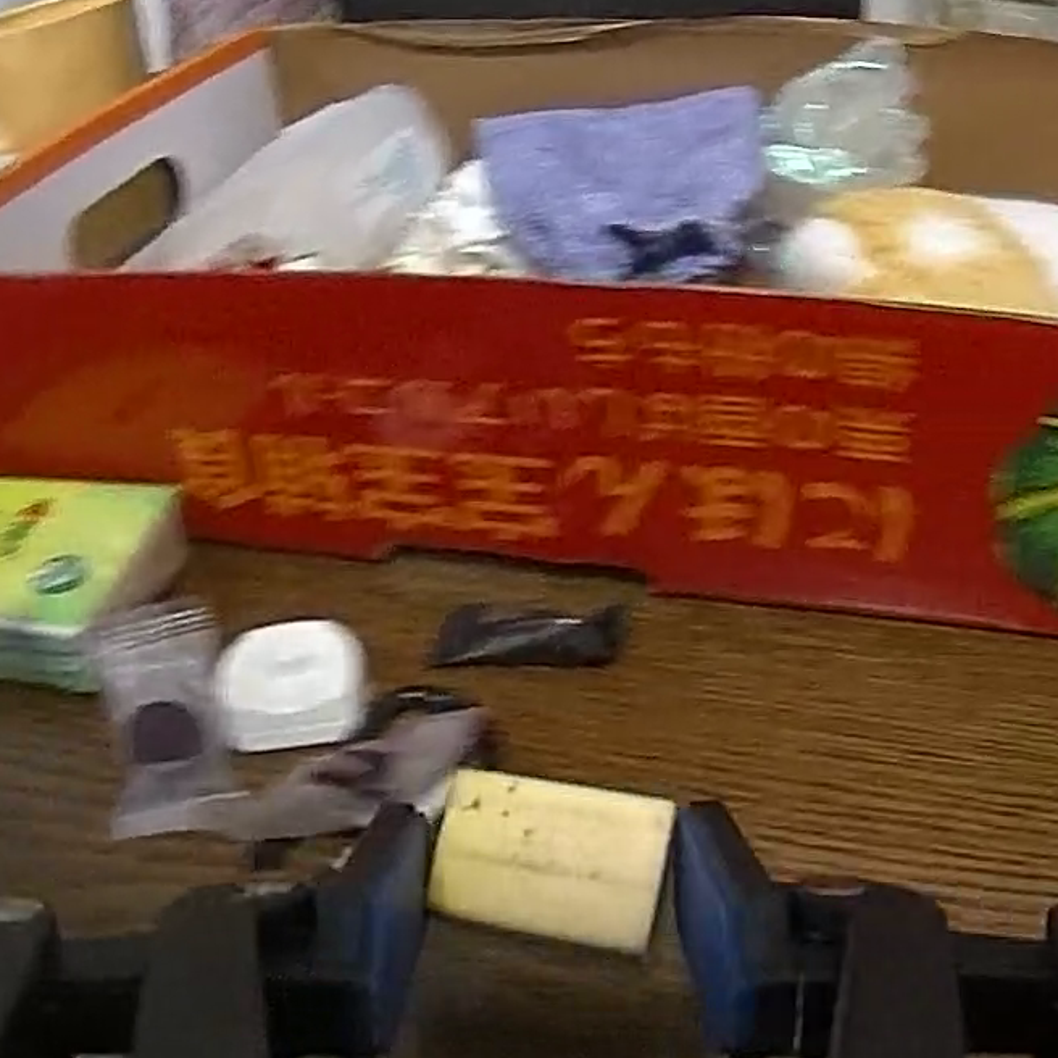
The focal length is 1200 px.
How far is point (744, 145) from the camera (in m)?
0.34
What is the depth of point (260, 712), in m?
0.22
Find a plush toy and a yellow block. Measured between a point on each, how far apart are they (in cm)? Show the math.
Plush toy: at (874, 241), depth: about 25.4 cm
Yellow block: at (544, 860), depth: about 13.8 cm
Offset across the image: about 12.8 cm
Depth offset = 25.4 - 13.8 = 11.6 cm
Straight-line distance = sqrt(offset across the image^2 + depth offset^2) = sqrt(12.8^2 + 11.6^2) = 17.3 cm
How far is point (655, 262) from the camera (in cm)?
30.1
